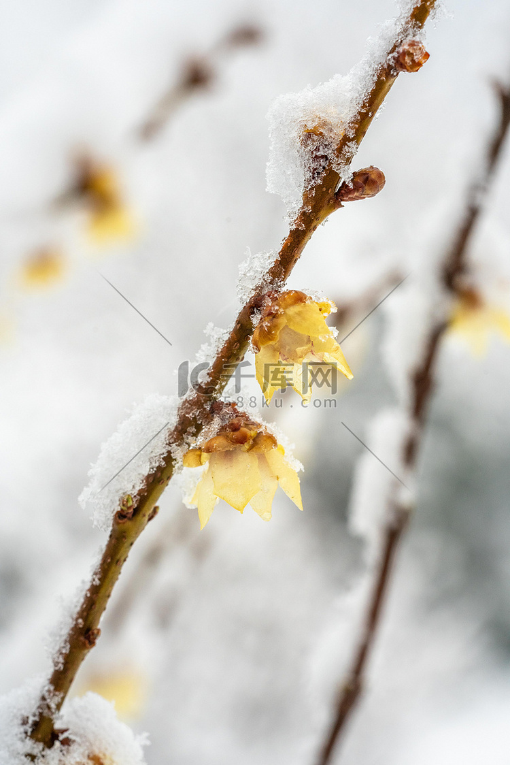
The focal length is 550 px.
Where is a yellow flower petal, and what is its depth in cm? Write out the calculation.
Pixel: (265, 491)
Endpoints: (263, 520), (271, 450)
Span in the image = √((271 − 263)² + (520 − 450)²) = 70 px
Physical span ≈ 1.1 cm
Distance from the camera = focal length × physical span ÷ span in the image = 550 × 1.1 ÷ 70 = 8.6 cm
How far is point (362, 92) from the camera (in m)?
0.073
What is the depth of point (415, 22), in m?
0.071
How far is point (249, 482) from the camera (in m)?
0.078
